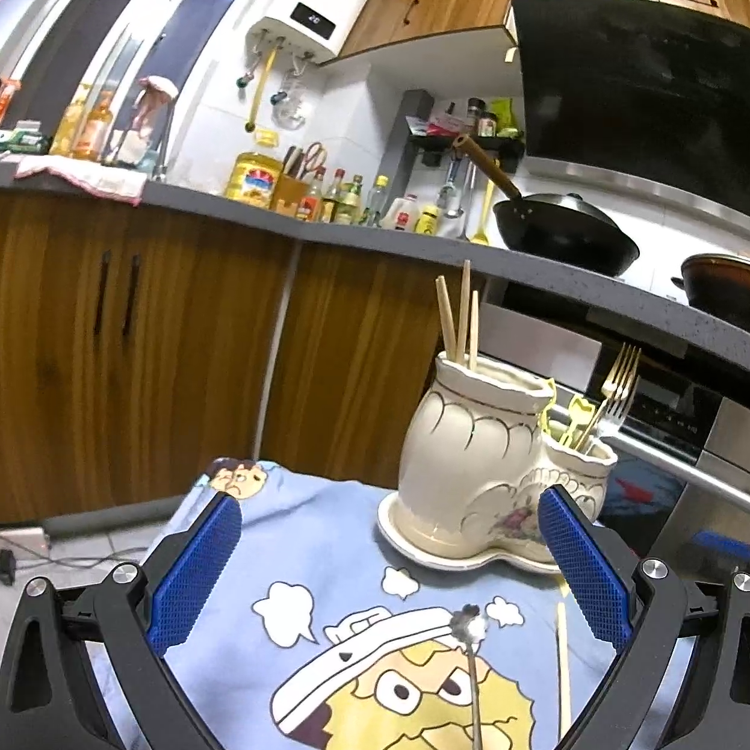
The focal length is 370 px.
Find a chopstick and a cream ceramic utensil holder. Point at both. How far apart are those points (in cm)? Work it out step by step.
Chopstick: at (442, 284), depth ≈ 22.1 cm
Cream ceramic utensil holder: at (479, 460), depth ≈ 21.6 cm
Gap across the image ≈ 11.0 cm
Depth gap = 22.1 - 21.6 = 0.5 cm
Distance = √(gap across the image² + depth gap²) = √(11.0² + 0.5²) = 11.0 cm
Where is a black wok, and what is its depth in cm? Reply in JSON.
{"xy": [556, 227], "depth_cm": 63.0}
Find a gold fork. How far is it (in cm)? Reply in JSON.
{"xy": [619, 379], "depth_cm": 30.5}
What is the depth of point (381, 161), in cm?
123.0
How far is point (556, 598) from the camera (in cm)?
24.6
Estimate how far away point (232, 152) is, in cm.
100.4
